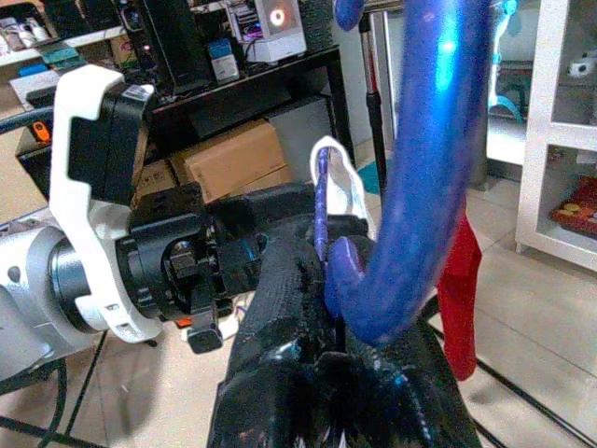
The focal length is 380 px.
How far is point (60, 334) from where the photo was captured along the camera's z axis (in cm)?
16.6

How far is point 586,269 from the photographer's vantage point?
3.283 ft

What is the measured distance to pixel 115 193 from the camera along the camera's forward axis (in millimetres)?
139

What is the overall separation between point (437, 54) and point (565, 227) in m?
1.185

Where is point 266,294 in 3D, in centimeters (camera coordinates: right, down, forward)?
(-0.6, 1.3, 6.9)

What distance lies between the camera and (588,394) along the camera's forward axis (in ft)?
2.691

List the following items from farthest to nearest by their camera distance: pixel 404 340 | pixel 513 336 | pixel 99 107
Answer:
pixel 513 336, pixel 99 107, pixel 404 340

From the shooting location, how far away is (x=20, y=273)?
156 millimetres

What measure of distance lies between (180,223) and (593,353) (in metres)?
1.070

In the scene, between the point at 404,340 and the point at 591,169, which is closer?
the point at 404,340

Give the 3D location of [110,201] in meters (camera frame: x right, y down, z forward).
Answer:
(-0.069, -0.008, 0.140)

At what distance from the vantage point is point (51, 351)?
17.2cm

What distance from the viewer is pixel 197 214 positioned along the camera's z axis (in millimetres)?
154

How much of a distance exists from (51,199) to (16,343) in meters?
0.070

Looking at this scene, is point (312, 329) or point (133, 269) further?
point (133, 269)

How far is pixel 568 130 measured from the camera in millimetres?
898

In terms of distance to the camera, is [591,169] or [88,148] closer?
[88,148]

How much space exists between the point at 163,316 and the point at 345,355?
127mm

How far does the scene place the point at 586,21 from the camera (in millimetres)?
859

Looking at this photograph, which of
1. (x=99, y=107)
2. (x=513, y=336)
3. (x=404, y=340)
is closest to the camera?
(x=404, y=340)

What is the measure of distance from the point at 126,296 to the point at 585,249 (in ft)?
3.729

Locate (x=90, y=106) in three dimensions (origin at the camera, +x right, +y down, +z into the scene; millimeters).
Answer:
(-69, -39, 126)

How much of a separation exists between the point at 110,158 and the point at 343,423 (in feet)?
0.383
